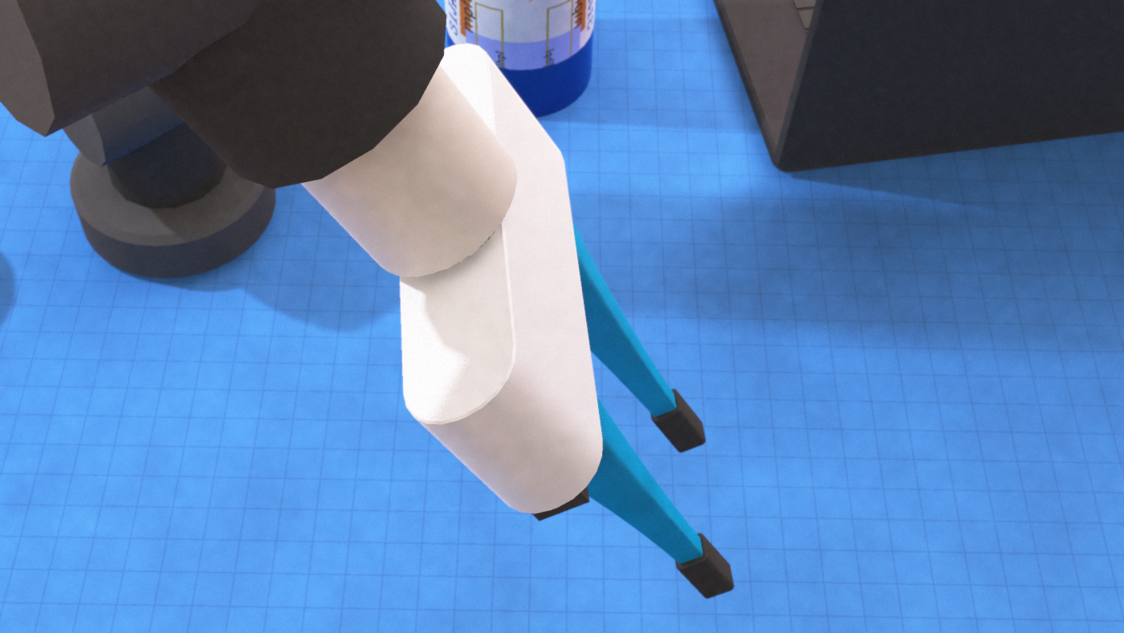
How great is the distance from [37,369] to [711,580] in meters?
0.445

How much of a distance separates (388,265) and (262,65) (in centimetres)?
8.0

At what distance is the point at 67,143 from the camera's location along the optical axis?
0.883 metres

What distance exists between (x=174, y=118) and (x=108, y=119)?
38mm

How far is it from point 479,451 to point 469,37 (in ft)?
1.767

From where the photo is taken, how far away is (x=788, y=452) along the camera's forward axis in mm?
763

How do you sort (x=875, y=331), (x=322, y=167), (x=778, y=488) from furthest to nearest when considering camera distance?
(x=875, y=331) → (x=778, y=488) → (x=322, y=167)

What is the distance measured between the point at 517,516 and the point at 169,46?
1.539 feet

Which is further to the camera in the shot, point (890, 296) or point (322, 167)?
point (890, 296)

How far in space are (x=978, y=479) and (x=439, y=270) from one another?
17.93 inches

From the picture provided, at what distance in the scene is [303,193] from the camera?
0.862 metres

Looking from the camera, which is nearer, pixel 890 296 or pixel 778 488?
pixel 778 488

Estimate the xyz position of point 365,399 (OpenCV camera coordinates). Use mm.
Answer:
(-101, 43, 777)

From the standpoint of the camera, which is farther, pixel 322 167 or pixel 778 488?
pixel 778 488

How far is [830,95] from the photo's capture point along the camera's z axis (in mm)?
821

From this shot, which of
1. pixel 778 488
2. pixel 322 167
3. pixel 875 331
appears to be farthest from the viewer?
pixel 875 331

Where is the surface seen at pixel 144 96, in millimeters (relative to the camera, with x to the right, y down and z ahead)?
(-201, -106, 728)

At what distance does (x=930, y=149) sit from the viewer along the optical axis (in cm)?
88.5

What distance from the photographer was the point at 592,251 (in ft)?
2.760

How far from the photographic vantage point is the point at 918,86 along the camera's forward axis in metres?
0.829

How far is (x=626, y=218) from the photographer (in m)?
0.857

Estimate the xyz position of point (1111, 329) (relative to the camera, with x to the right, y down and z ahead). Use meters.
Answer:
(0.297, 0.007, 0.815)

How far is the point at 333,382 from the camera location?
2.569 ft
